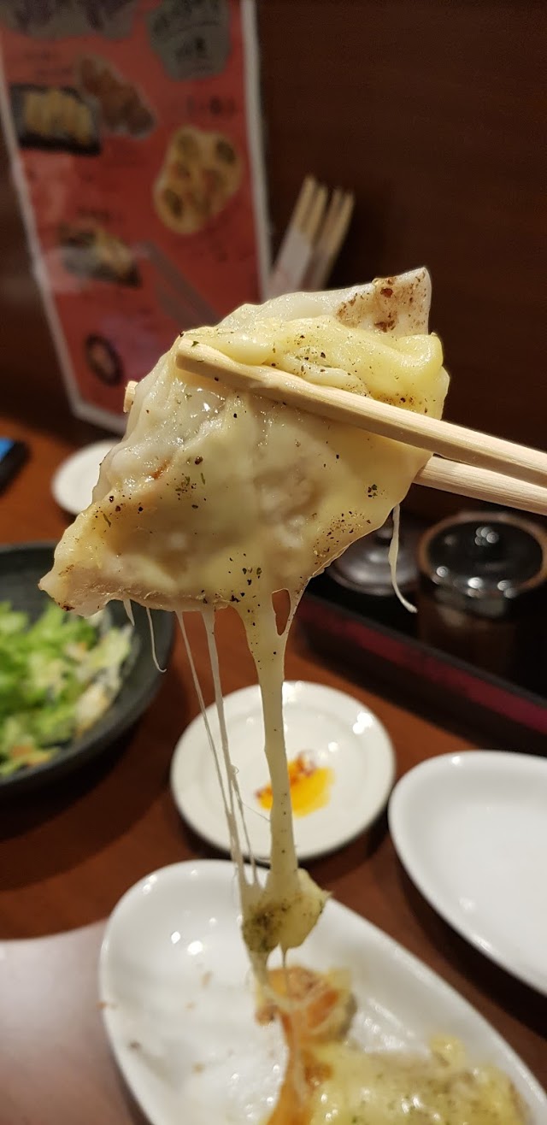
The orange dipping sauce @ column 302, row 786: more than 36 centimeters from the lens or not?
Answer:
Yes
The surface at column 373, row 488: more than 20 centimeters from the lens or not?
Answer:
Yes
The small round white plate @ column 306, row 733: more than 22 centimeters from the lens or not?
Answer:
Yes
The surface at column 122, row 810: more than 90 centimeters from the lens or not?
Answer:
No
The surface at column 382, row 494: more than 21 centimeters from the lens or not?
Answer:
Yes
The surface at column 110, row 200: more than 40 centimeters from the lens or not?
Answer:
Yes
